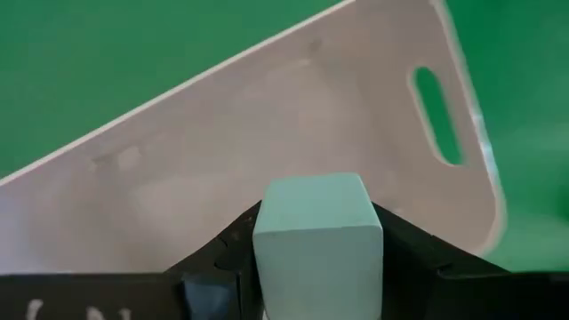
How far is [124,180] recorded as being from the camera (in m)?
0.176

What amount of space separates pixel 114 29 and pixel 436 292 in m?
0.192

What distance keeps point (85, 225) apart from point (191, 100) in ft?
0.335

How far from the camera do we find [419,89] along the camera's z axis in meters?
0.217

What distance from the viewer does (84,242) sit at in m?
0.179

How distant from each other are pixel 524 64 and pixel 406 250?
266mm

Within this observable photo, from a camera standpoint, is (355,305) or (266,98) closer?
(355,305)

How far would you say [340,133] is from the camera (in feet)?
0.685

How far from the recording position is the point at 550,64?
247 millimetres

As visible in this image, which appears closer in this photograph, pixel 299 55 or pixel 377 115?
pixel 299 55

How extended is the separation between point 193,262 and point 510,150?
11.75 inches

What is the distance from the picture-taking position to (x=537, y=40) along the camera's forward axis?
238mm

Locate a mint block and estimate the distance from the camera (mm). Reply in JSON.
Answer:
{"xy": [317, 239], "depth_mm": 71}

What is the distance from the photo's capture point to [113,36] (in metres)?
0.161

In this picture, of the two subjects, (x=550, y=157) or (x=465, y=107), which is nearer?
(x=465, y=107)

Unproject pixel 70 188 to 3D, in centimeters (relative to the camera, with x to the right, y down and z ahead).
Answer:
(-12.8, 1.5, 16.9)

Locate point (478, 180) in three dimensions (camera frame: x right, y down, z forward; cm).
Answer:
(11.0, 1.0, 16.3)

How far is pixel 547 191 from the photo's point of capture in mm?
281
